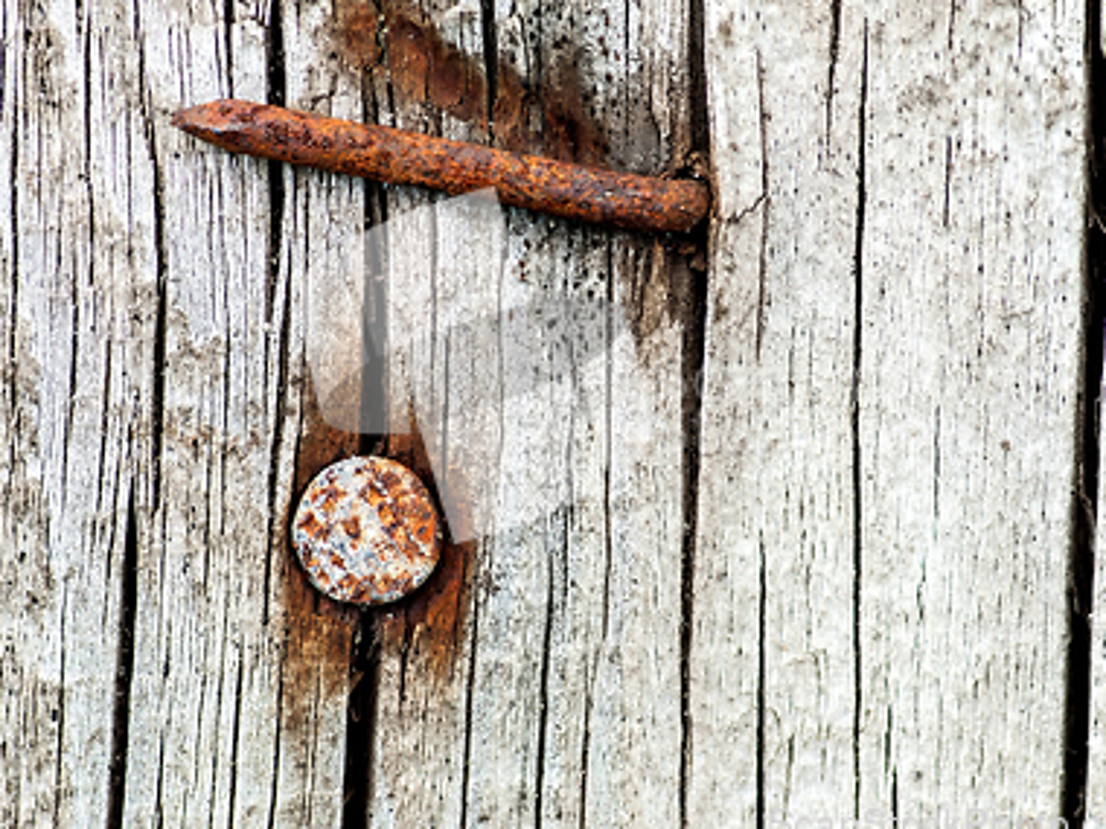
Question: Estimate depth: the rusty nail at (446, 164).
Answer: 112 millimeters

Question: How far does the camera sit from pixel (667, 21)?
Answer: 119 millimeters

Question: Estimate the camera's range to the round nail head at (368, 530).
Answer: 114 millimeters

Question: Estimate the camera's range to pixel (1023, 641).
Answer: 121 millimeters

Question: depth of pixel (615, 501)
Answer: 120 millimeters

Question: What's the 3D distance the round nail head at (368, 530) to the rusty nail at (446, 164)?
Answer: 30 millimeters

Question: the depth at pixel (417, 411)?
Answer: 118 millimeters

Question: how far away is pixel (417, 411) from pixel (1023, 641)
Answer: 55 millimeters

